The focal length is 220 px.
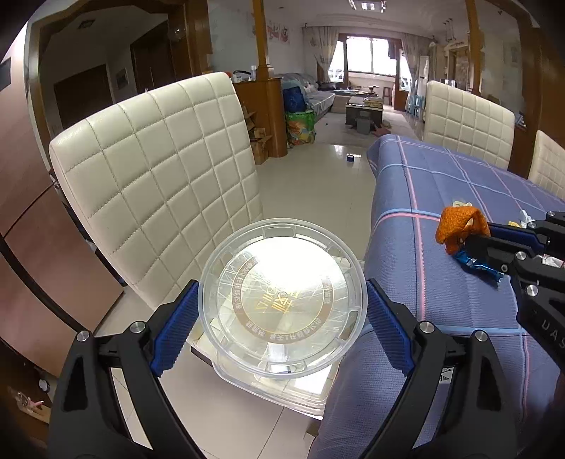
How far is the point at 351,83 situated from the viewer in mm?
4668

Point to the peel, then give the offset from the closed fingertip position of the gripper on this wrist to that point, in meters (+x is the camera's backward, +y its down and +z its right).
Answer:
(459, 222), offset (0.036, -0.037, 0.102)

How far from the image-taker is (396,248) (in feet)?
0.742

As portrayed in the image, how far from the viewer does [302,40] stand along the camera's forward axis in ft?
13.038

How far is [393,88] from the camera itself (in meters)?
4.244

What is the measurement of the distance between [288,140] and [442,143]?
7.093 feet

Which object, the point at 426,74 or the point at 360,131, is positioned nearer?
the point at 360,131

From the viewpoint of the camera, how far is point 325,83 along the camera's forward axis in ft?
15.479

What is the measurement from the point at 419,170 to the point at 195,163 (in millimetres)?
429

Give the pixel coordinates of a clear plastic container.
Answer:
(275,388)

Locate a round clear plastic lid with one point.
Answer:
[282,299]

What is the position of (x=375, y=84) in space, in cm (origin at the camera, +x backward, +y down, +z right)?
(-440.1, -371.1, 245.1)

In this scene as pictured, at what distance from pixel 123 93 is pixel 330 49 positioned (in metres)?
4.854

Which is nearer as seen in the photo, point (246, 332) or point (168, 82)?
point (246, 332)

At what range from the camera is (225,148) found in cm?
41.4

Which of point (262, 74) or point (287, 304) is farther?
point (262, 74)

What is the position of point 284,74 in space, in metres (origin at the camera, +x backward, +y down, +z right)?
(-3.591, -3.055, 0.061)

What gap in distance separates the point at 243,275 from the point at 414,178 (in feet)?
1.181

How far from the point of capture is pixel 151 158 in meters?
0.279

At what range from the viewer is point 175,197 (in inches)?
13.17
